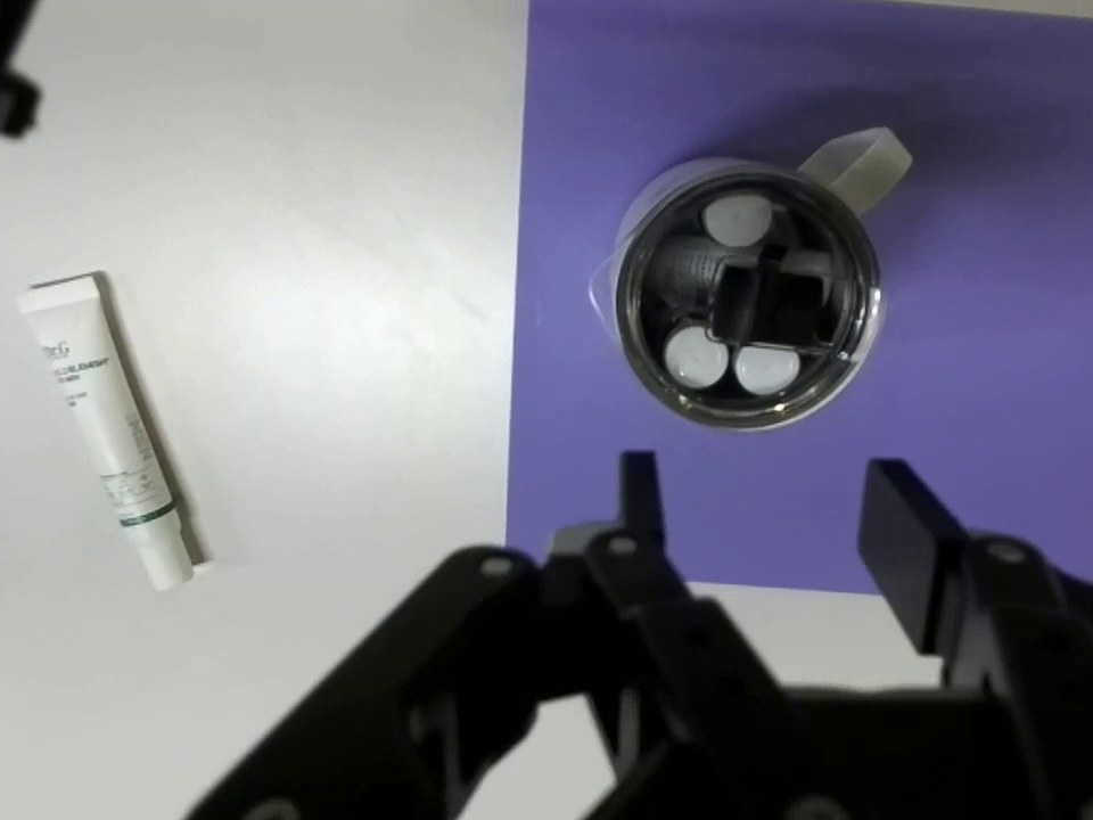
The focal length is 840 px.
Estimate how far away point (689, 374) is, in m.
0.280
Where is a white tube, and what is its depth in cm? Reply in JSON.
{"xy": [108, 410], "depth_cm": 36.3}
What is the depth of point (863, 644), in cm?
42.1
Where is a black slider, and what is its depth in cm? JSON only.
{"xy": [769, 306], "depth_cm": 26.9}
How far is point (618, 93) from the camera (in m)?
0.335
